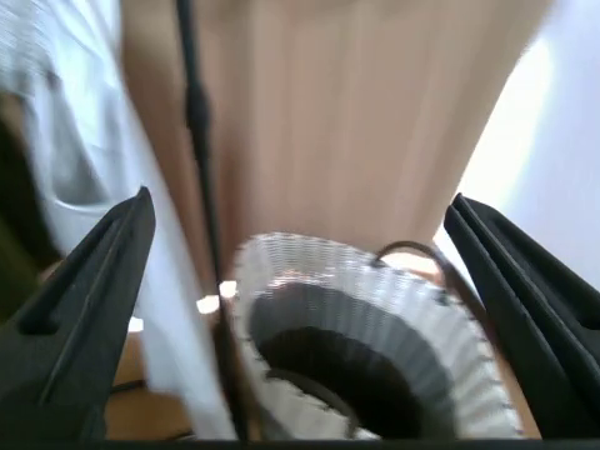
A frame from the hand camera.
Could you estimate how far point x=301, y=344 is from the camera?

approx. 106.3 centimetres

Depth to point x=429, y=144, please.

approx. 107.4 centimetres

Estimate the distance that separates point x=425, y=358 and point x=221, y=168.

approx. 59.6 centimetres

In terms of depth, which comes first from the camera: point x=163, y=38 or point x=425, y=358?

point x=163, y=38

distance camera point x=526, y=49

approx. 87.6 centimetres

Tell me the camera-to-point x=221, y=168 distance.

approx. 89.7 centimetres

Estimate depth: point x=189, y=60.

approx. 41.7 centimetres

